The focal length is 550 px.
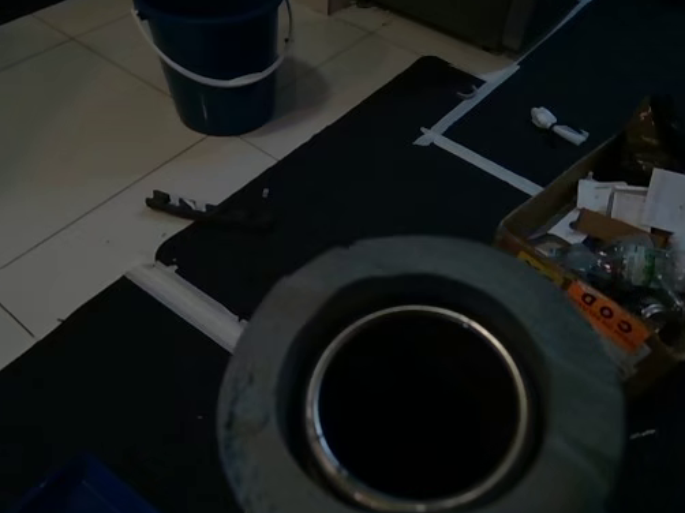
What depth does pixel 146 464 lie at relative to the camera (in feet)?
2.57

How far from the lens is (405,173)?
1185 millimetres

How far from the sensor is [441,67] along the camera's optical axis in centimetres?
146.5

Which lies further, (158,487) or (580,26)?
(580,26)

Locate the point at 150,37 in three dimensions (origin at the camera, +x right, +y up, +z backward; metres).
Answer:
(-0.387, 0.442, -1.116)

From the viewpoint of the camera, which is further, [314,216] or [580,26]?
[580,26]

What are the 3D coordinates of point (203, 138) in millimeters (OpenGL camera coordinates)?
(-314, 267, -1260)

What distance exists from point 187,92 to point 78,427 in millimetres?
708

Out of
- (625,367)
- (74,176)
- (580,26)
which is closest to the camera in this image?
(625,367)

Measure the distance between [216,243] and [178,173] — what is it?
0.23 metres

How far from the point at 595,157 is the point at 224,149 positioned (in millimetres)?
762

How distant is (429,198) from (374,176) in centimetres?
12.6

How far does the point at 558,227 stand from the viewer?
96.7 centimetres

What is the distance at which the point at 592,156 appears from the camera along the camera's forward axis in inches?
38.55

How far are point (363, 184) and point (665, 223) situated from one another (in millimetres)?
558

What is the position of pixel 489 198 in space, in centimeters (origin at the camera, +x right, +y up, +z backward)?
(30.6, 12.0, -115.2)

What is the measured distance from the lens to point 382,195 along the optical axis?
3.749 feet

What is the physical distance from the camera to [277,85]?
1403 millimetres

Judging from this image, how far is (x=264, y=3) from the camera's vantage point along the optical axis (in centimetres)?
119.9

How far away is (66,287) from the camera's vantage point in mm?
992

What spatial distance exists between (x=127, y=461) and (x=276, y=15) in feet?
2.87

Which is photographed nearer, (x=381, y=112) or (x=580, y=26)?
(x=381, y=112)

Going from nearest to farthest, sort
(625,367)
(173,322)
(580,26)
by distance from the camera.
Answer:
1. (625,367)
2. (173,322)
3. (580,26)
